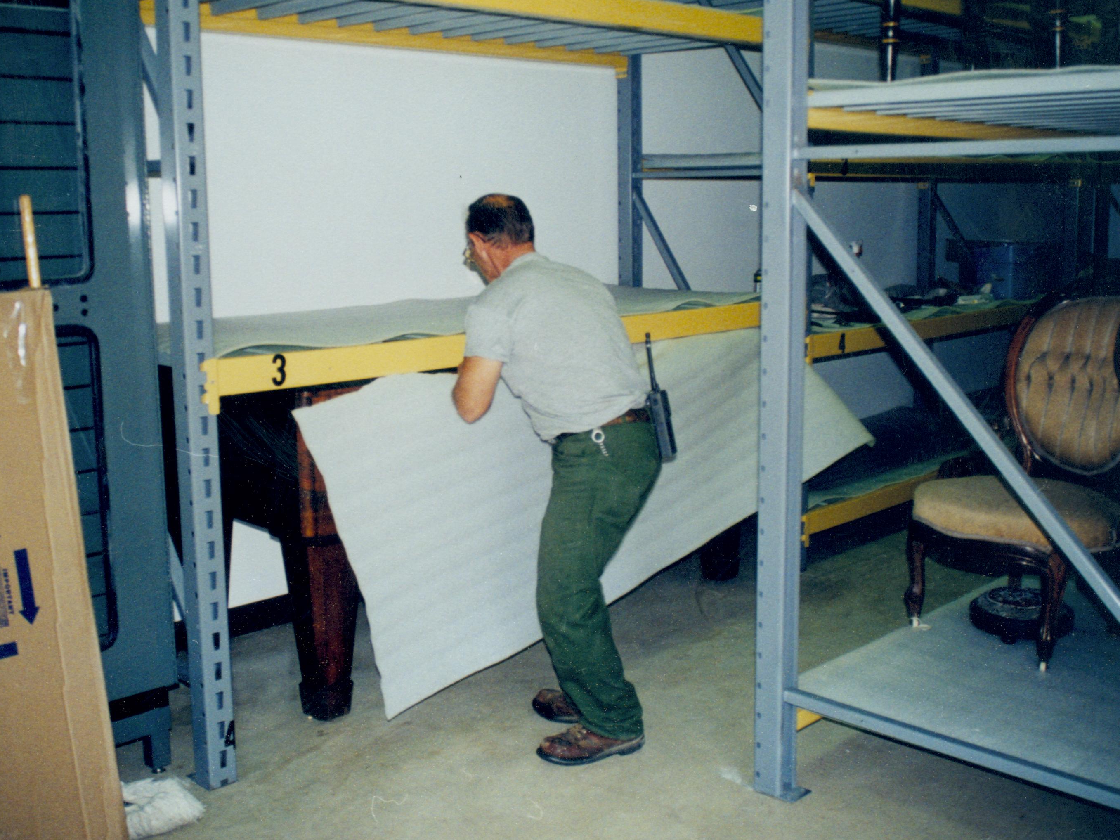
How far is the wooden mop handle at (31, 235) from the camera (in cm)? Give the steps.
Endpoints: (24, 194), (35, 288)
True size ~ 21.3 cm
Apparent size = sqrt((35 - 24)**2 + (288 - 194)**2) = 95 px
Focal length ~ 940 px
Distance = focal length * true size / apparent size = 940 * 21.3 / 95 = 210.8 cm
